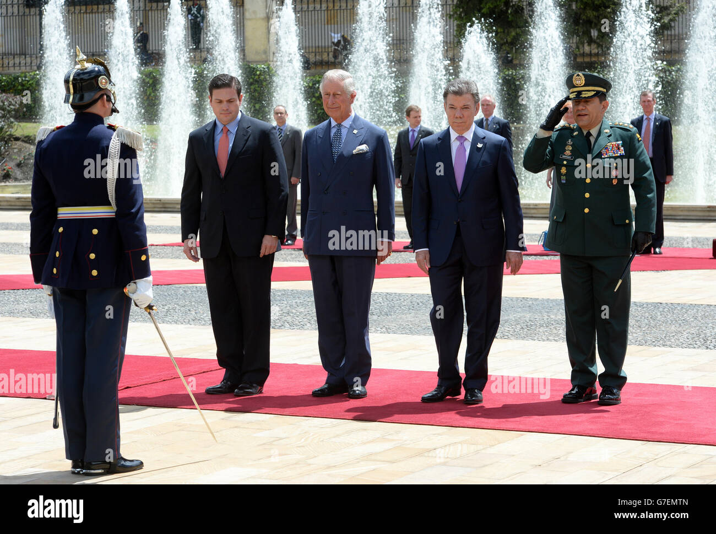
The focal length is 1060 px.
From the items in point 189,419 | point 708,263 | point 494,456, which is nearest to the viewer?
point 494,456

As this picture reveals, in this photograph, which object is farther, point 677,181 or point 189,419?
point 677,181

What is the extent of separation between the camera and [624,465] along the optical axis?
4.62m

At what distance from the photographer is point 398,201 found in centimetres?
2238

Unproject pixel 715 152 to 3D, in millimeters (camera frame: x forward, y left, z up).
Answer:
(24188, -8130, 2595)

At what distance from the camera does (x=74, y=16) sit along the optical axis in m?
42.2

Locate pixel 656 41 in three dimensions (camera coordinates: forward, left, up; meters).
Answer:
(31.86, -8.94, 6.75)

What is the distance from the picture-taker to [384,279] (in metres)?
11.9

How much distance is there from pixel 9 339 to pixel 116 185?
13.1ft

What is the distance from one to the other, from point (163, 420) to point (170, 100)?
1023 inches

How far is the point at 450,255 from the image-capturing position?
622 centimetres

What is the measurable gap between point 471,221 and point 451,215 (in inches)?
5.1

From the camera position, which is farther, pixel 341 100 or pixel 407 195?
pixel 407 195

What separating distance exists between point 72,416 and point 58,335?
38cm

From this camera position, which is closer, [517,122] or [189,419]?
[189,419]

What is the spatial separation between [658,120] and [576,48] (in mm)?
18565

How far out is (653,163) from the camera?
14117 millimetres

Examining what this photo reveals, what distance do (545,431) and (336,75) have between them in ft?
8.17

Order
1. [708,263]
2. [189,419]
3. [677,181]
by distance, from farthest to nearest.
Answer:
[677,181] > [708,263] > [189,419]

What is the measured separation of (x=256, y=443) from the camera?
5.18 metres

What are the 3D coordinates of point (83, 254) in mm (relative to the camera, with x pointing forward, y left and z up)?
(4750, 1227, 57)

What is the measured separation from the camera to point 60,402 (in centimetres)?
480

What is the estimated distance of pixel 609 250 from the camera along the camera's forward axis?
6117mm
